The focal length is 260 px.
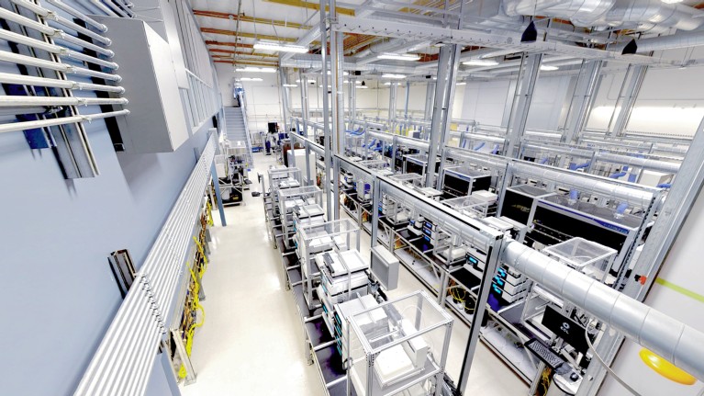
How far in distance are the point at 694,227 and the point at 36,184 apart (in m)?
3.45

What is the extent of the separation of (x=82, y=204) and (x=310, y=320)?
2.90 metres

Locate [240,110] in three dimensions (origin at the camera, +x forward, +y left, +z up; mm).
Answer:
(15898, 6973, 5429)

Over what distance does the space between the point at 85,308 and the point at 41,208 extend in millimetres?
608

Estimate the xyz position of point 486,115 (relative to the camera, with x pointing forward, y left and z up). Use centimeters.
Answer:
(1561, -825, 505)

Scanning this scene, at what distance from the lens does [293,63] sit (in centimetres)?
921

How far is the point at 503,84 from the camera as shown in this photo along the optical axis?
14.3 meters

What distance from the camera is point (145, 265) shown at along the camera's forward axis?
1963 mm

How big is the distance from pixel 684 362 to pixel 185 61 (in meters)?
6.81

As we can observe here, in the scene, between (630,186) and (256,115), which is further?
(256,115)

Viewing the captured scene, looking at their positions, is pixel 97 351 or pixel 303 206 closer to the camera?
pixel 97 351

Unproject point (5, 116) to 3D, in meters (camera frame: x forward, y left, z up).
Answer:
(1.01, 1.37, 0.32)

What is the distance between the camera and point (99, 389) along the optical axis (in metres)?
1.23

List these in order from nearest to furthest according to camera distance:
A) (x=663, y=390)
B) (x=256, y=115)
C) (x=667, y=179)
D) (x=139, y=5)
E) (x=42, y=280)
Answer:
(x=42, y=280)
(x=663, y=390)
(x=139, y=5)
(x=667, y=179)
(x=256, y=115)

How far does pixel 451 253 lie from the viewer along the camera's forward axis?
441 centimetres

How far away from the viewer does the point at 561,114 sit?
1262 centimetres

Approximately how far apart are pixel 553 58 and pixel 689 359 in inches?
347

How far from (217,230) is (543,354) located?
7839mm

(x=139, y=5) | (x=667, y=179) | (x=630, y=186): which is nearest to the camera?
(x=139, y=5)

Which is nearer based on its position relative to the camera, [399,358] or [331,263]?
[399,358]

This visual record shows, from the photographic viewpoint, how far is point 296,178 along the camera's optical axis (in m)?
6.89

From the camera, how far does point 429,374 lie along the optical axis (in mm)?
2268

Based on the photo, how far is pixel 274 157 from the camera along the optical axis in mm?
16297
